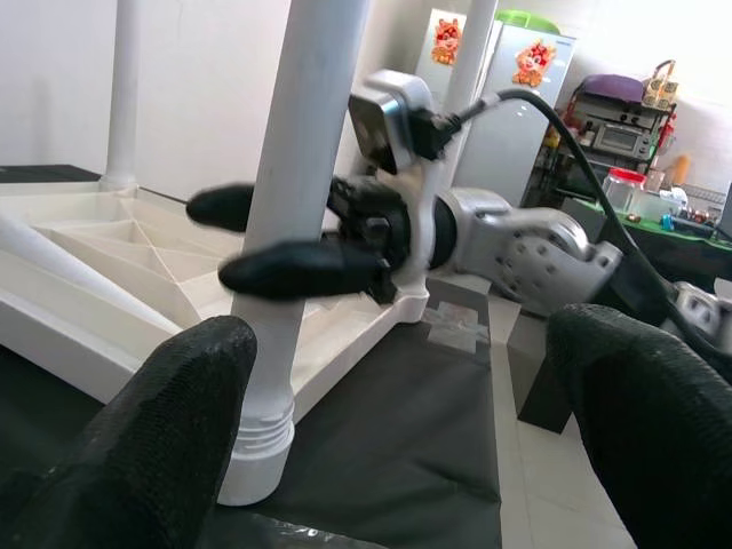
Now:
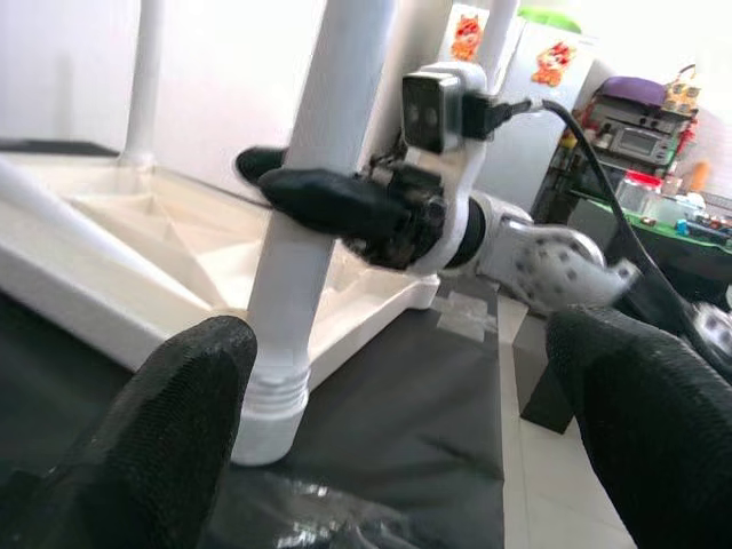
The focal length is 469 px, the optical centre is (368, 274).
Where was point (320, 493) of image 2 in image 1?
[311, 533]
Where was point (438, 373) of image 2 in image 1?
[430, 391]
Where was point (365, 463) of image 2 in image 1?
[358, 495]
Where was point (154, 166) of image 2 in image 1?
[137, 188]
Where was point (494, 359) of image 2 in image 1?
[487, 372]
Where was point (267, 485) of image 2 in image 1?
[254, 527]
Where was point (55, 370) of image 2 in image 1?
[33, 416]
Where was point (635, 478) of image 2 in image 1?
on the gripper
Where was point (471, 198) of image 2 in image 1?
moved
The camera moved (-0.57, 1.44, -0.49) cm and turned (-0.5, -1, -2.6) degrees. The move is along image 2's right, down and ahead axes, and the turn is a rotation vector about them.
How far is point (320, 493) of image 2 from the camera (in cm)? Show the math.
Same point in image 1: (311, 533)
Lens distortion: small
Corrected for the turn = (311, 533) rotated by (0.5, 1, 2.6) degrees = (308, 524)
Parallax in y = 524 - 493 = 31 px
Pixels from centre = 524 - 274 = 250 px
Depth = (focal length · move down - pixels from centre · move ahead) / parallax = (469 · 1.44 - 250 · (-0.49)) / 31 = (675.36 - (-122.5)) / 31 = 797.86 / 31 = 25.7 cm
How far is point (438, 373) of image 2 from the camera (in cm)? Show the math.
Same point in image 1: (430, 391)
Lens distortion: small
Corrected for the turn = (430, 391) rotated by (0.5, 1, 2.6) degrees = (433, 390)
Parallax in y = 390 - 373 = 17 px
Pixels from centre = 390 - 274 = 116 px
Depth = (focal length · move down - pixels from centre · move ahead) / parallax = (469 · 1.44 - 116 · (-0.49)) / 17 = (675.36 - (-56.84)) / 17 = 732.2 / 17 = 43.1 cm
